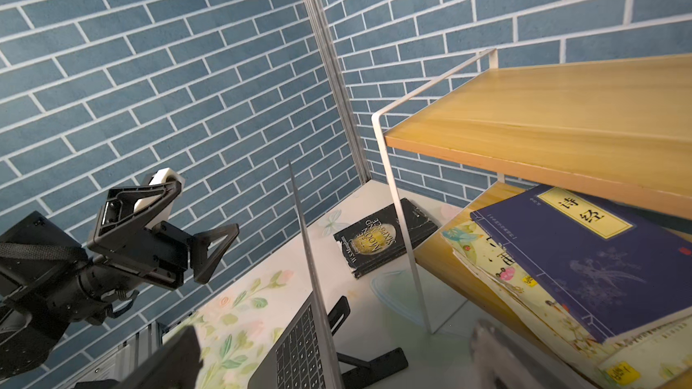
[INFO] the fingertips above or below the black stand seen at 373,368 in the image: above
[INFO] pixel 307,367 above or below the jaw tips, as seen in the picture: below
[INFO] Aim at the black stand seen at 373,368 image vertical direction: down
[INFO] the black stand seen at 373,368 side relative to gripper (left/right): right
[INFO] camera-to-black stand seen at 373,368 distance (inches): 17
